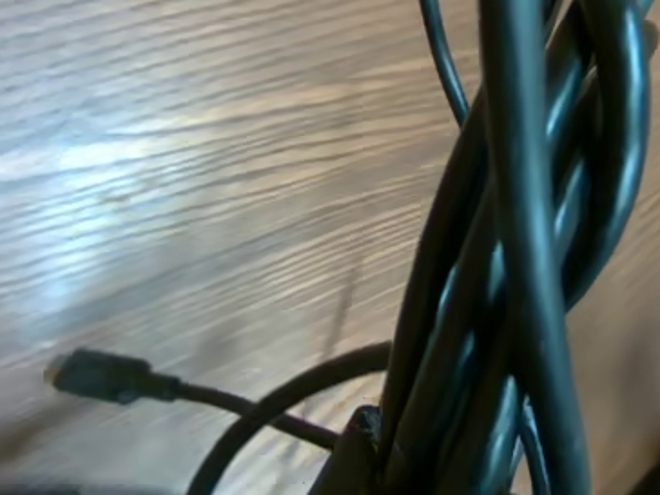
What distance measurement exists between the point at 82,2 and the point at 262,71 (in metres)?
0.091

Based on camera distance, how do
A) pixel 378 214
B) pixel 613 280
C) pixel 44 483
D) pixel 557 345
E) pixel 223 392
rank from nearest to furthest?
1. pixel 557 345
2. pixel 44 483
3. pixel 223 392
4. pixel 378 214
5. pixel 613 280

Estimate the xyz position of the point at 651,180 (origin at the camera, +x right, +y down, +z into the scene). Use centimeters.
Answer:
(29.4, -6.1, 50.0)

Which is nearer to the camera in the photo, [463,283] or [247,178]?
[463,283]

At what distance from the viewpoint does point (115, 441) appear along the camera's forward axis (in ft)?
0.940

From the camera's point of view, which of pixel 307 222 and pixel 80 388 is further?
pixel 307 222

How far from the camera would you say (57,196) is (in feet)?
0.938

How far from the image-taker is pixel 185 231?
310 millimetres

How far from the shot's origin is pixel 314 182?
34.5 cm

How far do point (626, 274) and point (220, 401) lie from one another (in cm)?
34.8

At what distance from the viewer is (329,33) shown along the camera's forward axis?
360 millimetres

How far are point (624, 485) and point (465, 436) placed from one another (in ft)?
1.537

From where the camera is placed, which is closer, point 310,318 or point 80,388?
point 80,388

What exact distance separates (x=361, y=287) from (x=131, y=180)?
137mm

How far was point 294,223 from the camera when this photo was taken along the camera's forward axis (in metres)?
0.337

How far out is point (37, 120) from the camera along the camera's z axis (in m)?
0.286

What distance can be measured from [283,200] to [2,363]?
0.487ft

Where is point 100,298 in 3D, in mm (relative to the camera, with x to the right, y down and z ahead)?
(-103, 23, 290)

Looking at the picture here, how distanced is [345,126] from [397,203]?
0.058 metres

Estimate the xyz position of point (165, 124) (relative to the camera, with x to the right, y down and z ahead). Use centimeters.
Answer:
(-8.1, -6.2, 31.1)

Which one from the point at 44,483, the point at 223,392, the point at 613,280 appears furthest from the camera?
the point at 613,280

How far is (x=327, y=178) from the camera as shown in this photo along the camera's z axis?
349 millimetres

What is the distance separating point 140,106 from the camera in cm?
30.7
